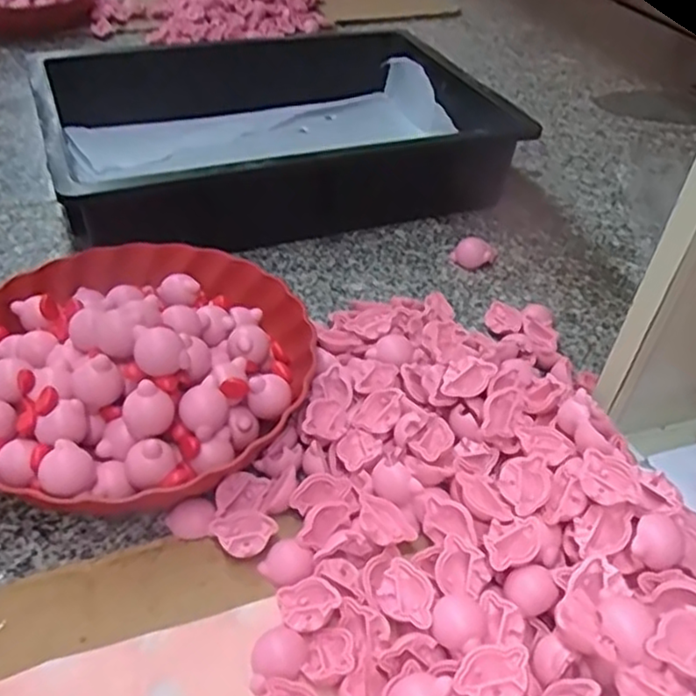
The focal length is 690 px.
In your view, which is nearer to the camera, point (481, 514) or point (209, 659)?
point (209, 659)

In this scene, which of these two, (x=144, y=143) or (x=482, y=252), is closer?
(x=482, y=252)

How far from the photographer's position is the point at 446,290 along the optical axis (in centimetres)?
59.9

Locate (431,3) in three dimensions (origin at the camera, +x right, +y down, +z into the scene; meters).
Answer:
(0.160, -0.657, 1.317)

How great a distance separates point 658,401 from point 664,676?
192mm

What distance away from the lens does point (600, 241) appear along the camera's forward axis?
0.672 metres

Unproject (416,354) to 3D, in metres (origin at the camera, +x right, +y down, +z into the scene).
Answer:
(0.049, 0.005, 0.489)

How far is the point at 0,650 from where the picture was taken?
0.343 m

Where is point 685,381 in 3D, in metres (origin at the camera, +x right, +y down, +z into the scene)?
(0.217, 0.022, 0.443)

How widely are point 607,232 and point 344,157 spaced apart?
28.2 centimetres

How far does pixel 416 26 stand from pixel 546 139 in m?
0.405

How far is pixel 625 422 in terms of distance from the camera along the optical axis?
1.481 ft

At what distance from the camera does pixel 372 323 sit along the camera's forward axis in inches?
19.80

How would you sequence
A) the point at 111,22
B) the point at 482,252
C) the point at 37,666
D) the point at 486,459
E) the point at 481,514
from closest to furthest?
the point at 37,666 → the point at 481,514 → the point at 486,459 → the point at 482,252 → the point at 111,22

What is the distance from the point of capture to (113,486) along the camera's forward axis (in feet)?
1.285

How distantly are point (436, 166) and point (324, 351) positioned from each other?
24.5 centimetres

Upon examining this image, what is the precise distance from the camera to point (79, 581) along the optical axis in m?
0.376

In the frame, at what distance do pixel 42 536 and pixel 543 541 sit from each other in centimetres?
28.4

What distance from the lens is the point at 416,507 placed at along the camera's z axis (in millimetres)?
399

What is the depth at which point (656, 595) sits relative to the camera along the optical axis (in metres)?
0.333

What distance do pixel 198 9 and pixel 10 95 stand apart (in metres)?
0.301

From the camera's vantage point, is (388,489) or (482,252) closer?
(388,489)

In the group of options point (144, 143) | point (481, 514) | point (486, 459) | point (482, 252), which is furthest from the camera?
point (144, 143)
